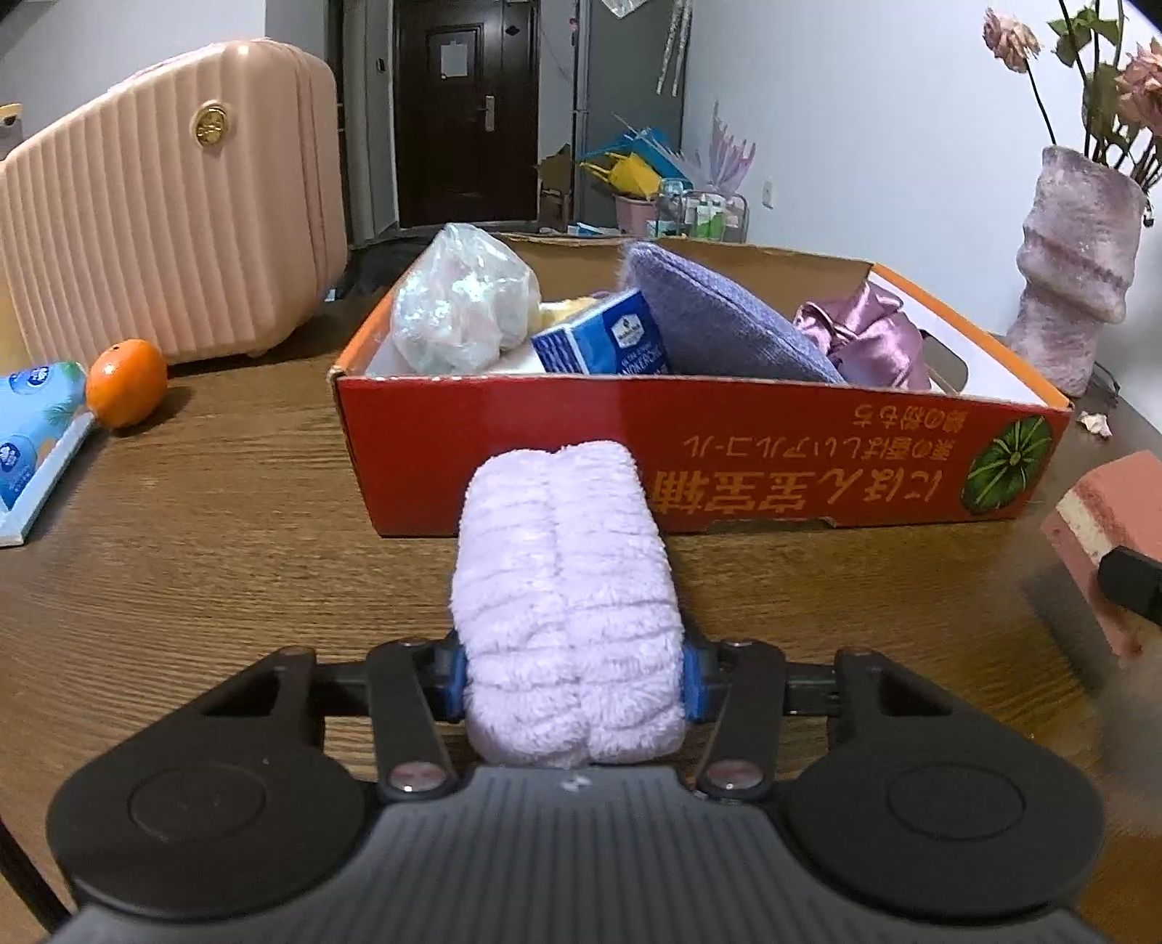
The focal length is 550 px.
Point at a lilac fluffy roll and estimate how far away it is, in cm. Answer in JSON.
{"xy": [563, 582], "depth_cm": 12.3}
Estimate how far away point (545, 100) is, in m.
3.586
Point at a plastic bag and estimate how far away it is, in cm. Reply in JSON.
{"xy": [465, 298], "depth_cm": 19.9}
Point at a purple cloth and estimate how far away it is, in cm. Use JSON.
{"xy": [720, 320], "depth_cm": 17.6}
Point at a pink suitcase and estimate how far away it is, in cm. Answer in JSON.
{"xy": [168, 218], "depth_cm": 25.0}
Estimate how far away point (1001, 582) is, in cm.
18.8
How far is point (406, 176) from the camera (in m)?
3.862
